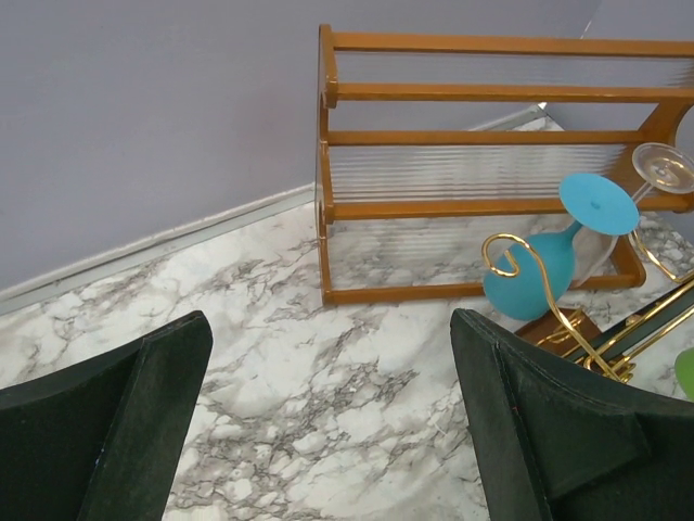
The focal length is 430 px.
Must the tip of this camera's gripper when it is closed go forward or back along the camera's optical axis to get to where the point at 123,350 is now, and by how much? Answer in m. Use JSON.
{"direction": "back", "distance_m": 0.046}

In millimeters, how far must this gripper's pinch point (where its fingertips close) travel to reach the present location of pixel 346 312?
459

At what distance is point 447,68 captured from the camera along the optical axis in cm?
47.7

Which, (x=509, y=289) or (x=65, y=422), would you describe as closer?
(x=65, y=422)

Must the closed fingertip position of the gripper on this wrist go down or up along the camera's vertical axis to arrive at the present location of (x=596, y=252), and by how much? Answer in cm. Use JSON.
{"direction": "up", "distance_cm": 3.3}

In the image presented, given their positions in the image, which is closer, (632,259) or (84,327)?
(84,327)

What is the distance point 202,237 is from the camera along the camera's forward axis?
65.4 cm

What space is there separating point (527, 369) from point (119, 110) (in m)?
0.528

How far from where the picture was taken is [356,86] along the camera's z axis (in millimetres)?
410

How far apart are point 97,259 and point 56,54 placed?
0.982 ft

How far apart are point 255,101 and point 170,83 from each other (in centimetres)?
11.0

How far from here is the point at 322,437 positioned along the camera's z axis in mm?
514

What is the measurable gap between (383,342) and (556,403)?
1.698ft

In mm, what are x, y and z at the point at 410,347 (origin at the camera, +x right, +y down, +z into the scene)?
(82, 112, 585)

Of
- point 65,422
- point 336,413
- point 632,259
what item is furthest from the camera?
point 632,259

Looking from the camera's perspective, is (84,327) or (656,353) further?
(656,353)

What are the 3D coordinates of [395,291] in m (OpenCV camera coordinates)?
(0.062, 0.035, 0.601)

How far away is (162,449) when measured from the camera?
10.9cm

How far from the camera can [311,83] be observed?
1.892ft

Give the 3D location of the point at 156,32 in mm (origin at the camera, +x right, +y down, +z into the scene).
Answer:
(-200, -241, 433)

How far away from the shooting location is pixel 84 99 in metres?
0.449

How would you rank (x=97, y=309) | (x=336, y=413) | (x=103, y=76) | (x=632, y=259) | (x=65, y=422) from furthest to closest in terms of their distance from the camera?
(x=632, y=259)
(x=97, y=309)
(x=336, y=413)
(x=103, y=76)
(x=65, y=422)

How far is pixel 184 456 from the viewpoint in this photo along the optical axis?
0.490 metres

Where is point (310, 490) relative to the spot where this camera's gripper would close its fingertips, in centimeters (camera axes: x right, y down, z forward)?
(-3.9, 23.7, 33.4)

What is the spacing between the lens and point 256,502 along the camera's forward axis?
1.550 ft

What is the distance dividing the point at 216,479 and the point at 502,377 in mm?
476

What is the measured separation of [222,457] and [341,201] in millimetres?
337
